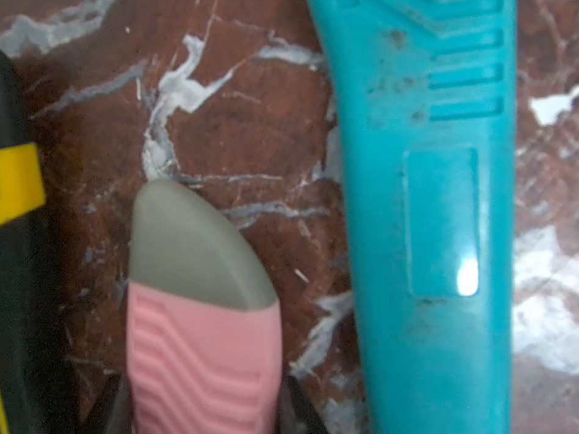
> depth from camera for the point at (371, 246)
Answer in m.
Approximately 0.083 metres.
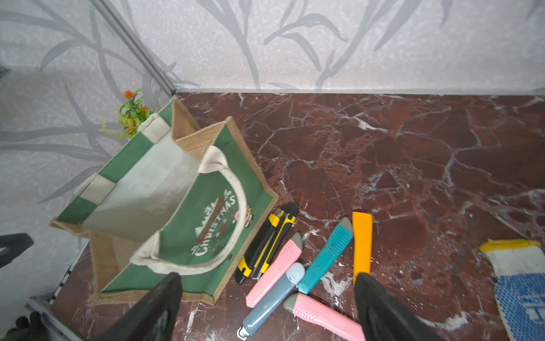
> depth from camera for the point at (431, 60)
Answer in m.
Approximately 0.445 metres.
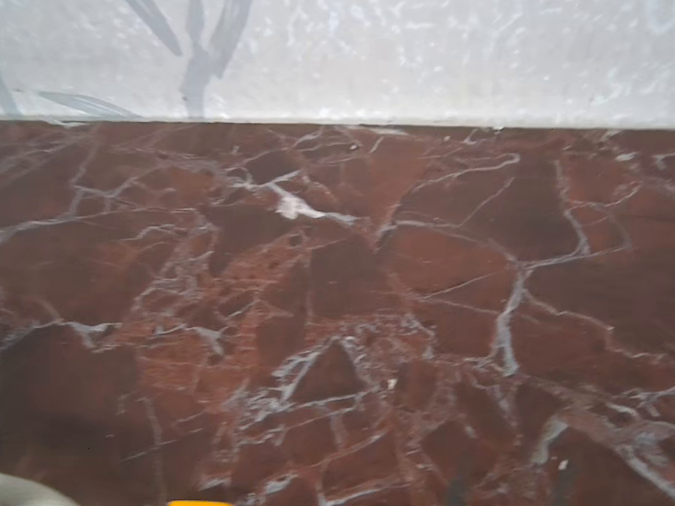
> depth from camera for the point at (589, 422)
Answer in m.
Approximately 0.253 metres.
